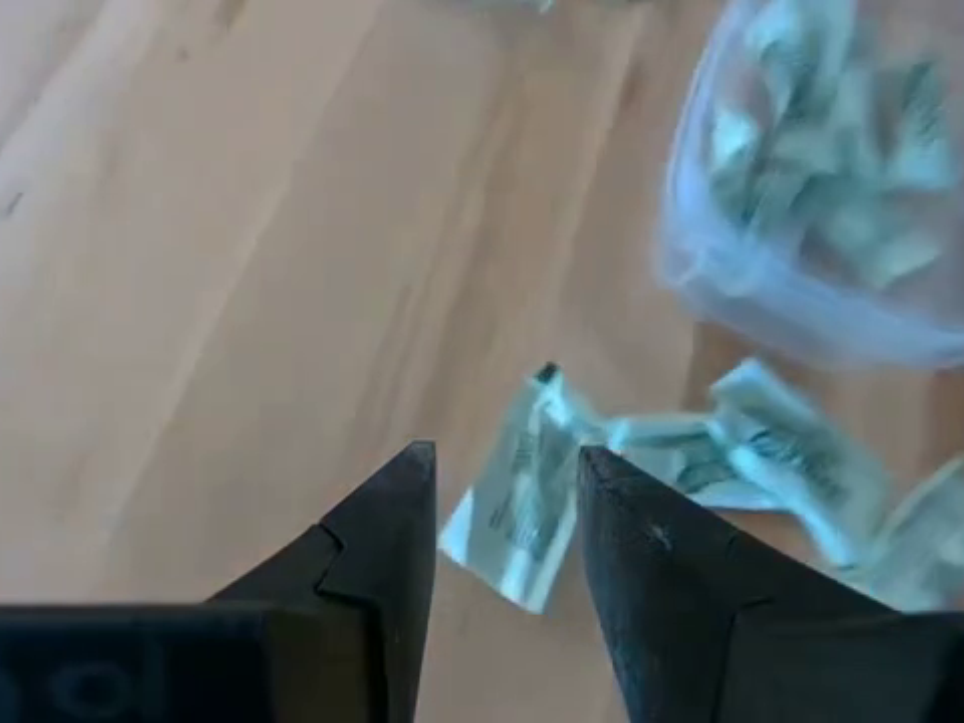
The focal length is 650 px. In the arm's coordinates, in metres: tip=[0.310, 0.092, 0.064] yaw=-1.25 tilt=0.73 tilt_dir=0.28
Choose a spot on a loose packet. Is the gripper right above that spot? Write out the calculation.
Loose packet: at (517, 493)
Spot straight below the gripper: (488, 533)
Error right in the image ≈ 0.008 m
Error up in the image ≈ 0.011 m
Image right, in the arm's axes = (cos(yaw), sin(yaw)) = (cos(-1.25), sin(-1.25)) = (0.315, -0.949)
Image up, in the arm's axes = (-sin(yaw), cos(yaw)) = (0.949, 0.315)
Move = error right · image right + error up · image up = 0.008 · (0.315, -0.949) + 0.011 · (0.949, 0.315) = (0.013, -0.004) m
Target = tip + move = (0.310, 0.092) + (0.013, -0.004) = (0.323, 0.088) m
Distance to move = √(0.013² + (-0.004)²) = 0.014 m
Lined up (within 0.02 m)? 0.014 < 0.02, so yes
